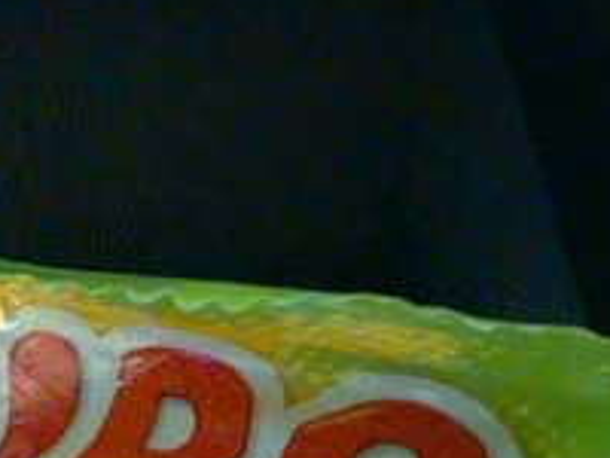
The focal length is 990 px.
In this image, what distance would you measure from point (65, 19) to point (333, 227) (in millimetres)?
37

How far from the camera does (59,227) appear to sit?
0.387ft

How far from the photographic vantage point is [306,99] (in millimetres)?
119

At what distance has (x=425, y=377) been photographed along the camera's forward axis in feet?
0.300

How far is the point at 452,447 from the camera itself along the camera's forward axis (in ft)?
0.295

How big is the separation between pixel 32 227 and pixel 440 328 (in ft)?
0.162

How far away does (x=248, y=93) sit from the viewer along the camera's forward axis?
0.119 m

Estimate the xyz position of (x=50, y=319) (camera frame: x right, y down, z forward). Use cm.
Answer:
(-2.2, 0.8, 9.7)

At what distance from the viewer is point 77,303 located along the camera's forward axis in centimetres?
9.8

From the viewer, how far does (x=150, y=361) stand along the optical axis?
0.313 ft

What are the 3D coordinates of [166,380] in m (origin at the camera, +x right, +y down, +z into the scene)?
(-0.012, 0.014, 0.095)

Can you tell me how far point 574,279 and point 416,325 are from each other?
3.5cm

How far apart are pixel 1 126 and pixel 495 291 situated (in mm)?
58

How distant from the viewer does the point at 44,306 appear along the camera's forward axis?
0.098 m

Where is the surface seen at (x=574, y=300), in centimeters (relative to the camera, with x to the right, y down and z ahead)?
(3.4, 0.9, 12.0)

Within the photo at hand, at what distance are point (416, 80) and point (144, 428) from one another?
5.2 centimetres

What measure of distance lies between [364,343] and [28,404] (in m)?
0.030

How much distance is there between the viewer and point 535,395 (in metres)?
0.090
